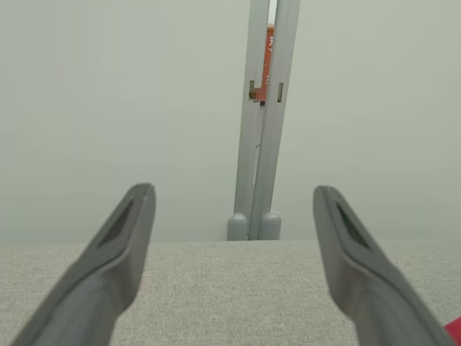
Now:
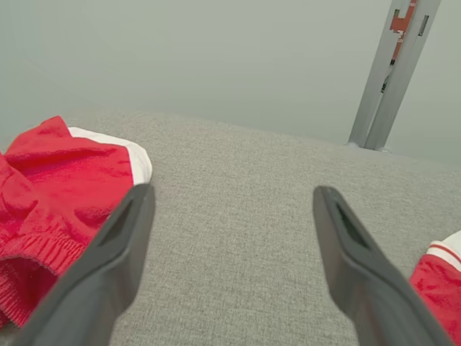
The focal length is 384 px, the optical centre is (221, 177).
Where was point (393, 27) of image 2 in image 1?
[252, 98]
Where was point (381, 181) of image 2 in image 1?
[254, 300]
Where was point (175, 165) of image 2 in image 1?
out of view
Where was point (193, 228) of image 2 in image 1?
out of view
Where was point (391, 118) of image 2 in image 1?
[270, 183]
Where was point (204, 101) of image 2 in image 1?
[69, 198]
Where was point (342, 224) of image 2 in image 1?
on the gripper
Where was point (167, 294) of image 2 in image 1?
out of view
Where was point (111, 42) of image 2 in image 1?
out of view
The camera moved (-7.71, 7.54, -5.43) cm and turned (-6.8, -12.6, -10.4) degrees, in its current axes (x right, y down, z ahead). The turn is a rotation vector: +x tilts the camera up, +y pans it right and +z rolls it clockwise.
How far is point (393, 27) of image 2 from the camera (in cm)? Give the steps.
Match in image 1: (252, 98)
Lens distortion: small
With the camera's turn undone = (252, 98) rotated by (6.8, 12.6, 10.4) degrees = (362, 60)
Disparity in y = 60 − 27 = 33 px
Pixels from centre = 60 − 177 = -117 px
Depth = (focal length × move down − pixels from centre × move ahead) ÷ disparity = (384 × 7.54 − (-117) × (-5.43)) ÷ 33 = (2895.36 − 635.31) ÷ 33 = 2260.05 ÷ 33 = 68.5 cm
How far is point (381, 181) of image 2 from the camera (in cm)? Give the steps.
Match in image 1: (254, 300)
Lens distortion: small
With the camera's turn undone = (254, 300) rotated by (6.8, 12.6, 10.4) degrees = (320, 267)
Disparity in y = 267 − 181 = 86 px
Pixels from centre = 267 − 177 = 90 px
Depth = (focal length × move down − pixels from centre × move ahead) ÷ disparity = (384 × 7.54 − 90 × (-5.43)) ÷ 86 = (2895.36 − (-488.7)) ÷ 86 = 3384.06 ÷ 86 = 39.3 cm
